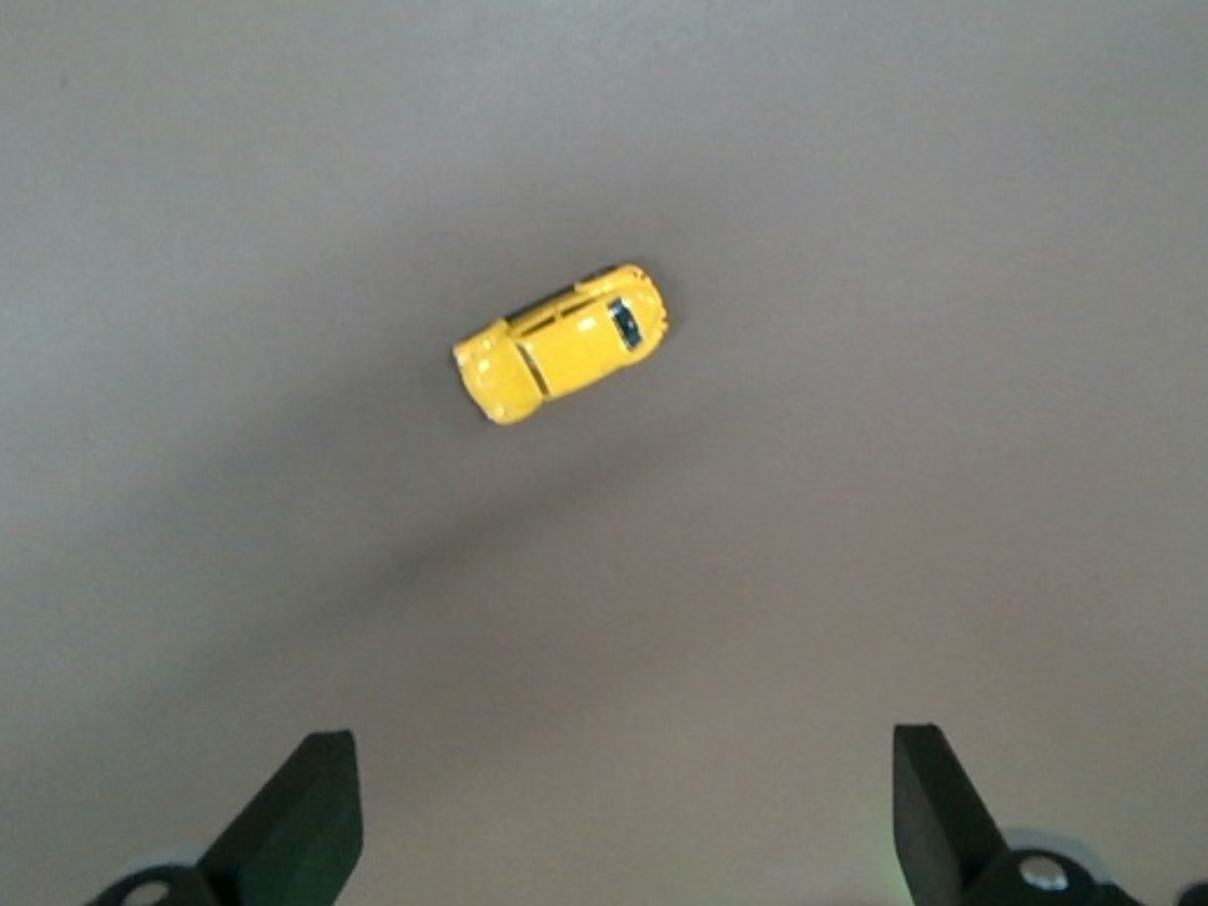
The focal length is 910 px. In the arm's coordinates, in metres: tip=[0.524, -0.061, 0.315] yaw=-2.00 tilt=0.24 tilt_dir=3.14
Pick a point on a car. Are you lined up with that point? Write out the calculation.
Car: pixel (564, 346)
Going straight down, the gripper lands at: (600, 336)
Gap right in the picture ≈ -0.017 m
Gap up in the picture ≈ -0.003 m
Picture right, in the arm's axes = (cos(yaw), sin(yaw)) = (cos(-2.00), sin(-2.00)) = (-0.416, -0.909)
Picture up, in the arm's axes = (-sin(yaw), cos(yaw)) = (0.909, -0.416)
Move = gap right · picture right + gap up · picture up = -0.017 · (-0.416, -0.909) + (-0.003) · (0.909, -0.416) = (0.004, 0.017) m
Target = tip + move = (0.524, -0.061) + (0.004, 0.017) = (0.528, -0.044) m
Length of the move = √(0.004² + 0.017²) = 0.017 m
Lined up (within 0.02 m)? 0.017 < 0.02, so yes
